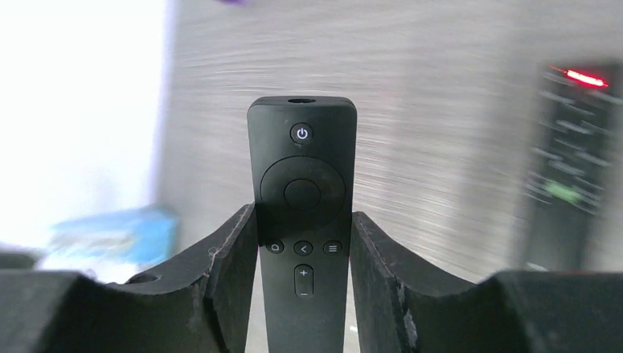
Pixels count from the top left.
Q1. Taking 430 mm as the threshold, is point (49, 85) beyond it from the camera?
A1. yes

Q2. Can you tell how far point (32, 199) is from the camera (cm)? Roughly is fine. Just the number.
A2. 69

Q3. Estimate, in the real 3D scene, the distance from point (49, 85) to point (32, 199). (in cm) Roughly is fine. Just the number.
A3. 23

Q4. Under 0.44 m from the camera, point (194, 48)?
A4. no

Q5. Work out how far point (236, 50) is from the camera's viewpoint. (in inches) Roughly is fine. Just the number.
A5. 20

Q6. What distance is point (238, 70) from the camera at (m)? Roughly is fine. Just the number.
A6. 0.51

